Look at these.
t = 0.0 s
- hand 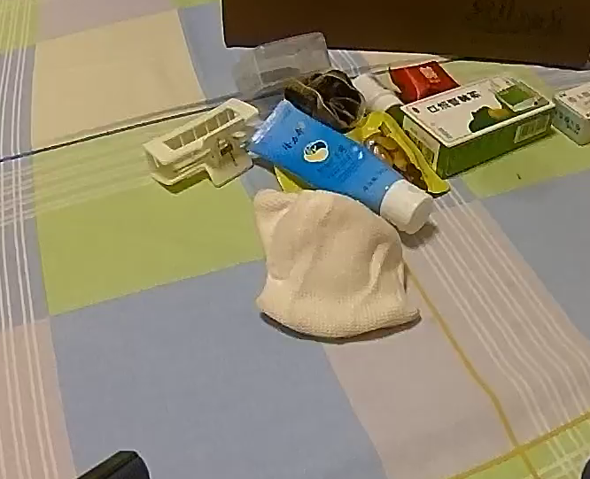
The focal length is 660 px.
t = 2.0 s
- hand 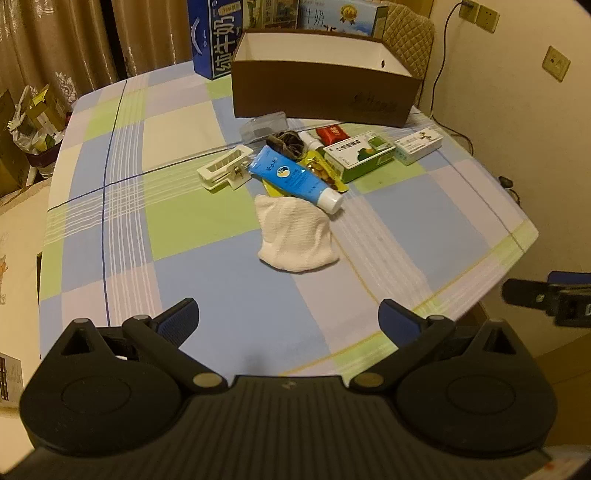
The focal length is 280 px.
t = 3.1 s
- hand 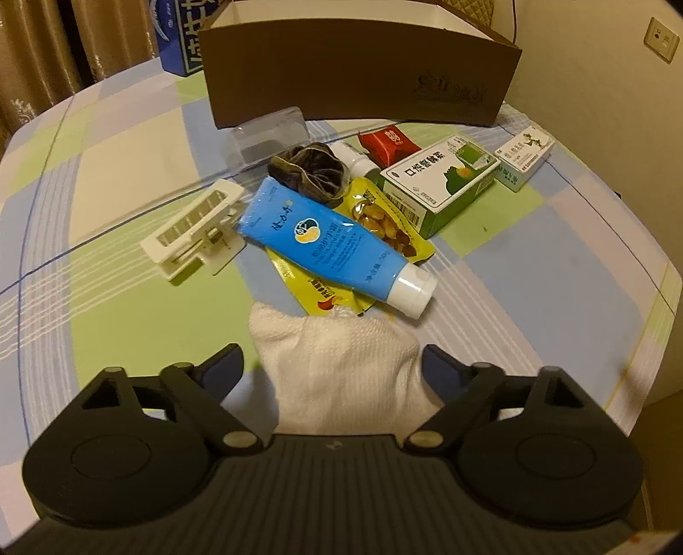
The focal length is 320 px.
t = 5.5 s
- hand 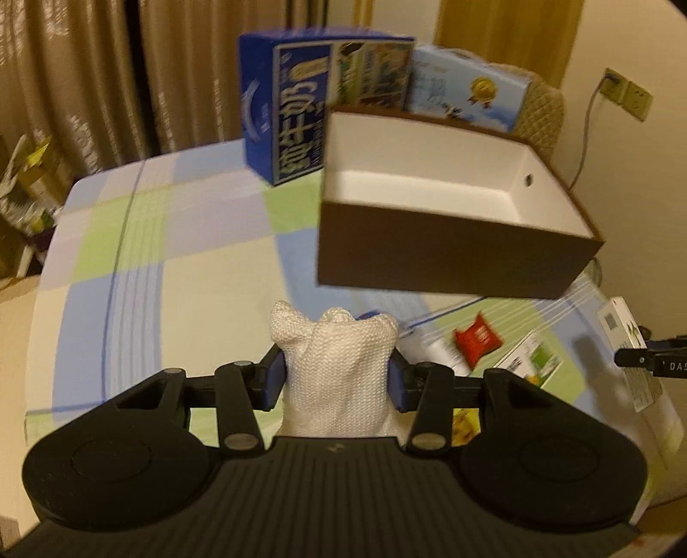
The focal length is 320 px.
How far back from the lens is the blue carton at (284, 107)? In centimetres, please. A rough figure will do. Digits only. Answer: 38
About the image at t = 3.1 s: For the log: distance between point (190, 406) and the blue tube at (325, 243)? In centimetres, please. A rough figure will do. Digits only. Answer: 14
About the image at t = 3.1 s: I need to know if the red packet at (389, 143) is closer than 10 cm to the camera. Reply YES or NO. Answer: NO.
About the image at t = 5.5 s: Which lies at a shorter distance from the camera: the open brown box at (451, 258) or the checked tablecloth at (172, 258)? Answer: open brown box
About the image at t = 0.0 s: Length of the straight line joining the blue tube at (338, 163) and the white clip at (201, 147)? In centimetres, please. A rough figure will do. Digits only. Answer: 10
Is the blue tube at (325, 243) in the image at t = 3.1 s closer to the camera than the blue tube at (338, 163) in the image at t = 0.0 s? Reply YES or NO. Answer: YES.
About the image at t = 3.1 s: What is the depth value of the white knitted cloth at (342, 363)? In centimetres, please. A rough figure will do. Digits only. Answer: 13
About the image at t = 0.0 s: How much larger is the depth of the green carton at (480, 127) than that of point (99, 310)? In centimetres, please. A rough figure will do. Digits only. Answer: 7
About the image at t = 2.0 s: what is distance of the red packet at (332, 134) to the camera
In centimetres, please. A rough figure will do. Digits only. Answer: 43
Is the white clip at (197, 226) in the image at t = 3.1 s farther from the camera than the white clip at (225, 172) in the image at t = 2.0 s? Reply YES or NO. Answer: NO.
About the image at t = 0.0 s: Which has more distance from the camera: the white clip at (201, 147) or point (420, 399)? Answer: white clip at (201, 147)
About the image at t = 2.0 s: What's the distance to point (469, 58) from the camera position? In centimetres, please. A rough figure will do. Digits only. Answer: 70
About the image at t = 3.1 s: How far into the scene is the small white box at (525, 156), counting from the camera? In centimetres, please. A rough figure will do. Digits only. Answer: 27
